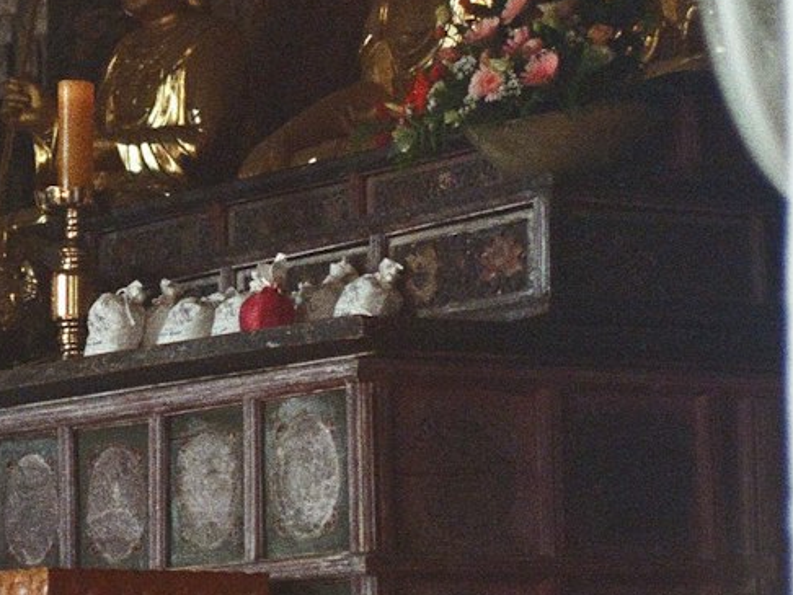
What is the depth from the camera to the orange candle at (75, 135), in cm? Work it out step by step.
Edge pixels: (76, 80), (74, 203)
Actual size parallel to the image plane: about 25.8 cm
Size in the image = sqrt((76 - 74)^2 + (203 - 80)^2) = 123 px
Focal length: about 3320 px
Distance = focal length * actual size / size in the image = 3320 * 25.8 / 123 = 696.4 cm
